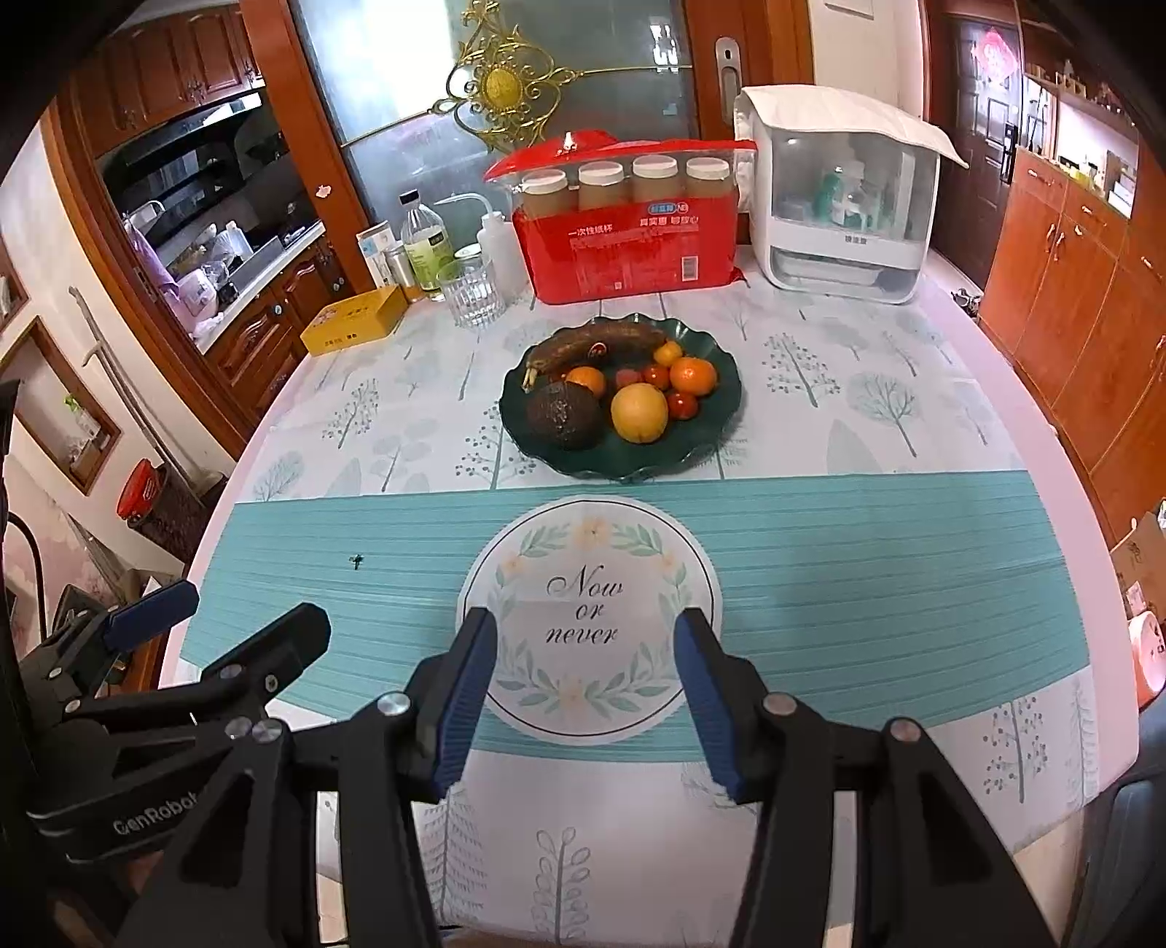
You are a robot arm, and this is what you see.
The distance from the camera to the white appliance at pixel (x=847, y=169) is 14.6 inches.
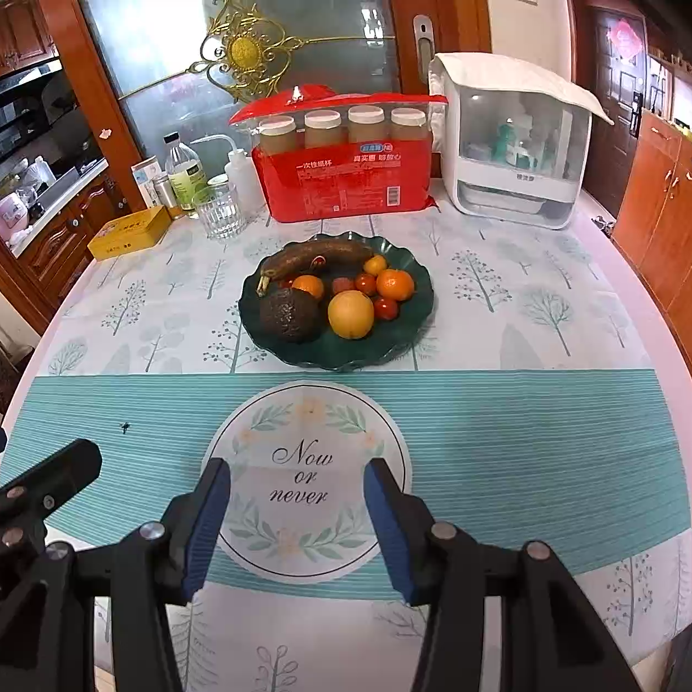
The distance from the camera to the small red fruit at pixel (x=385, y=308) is 14.6 inches.
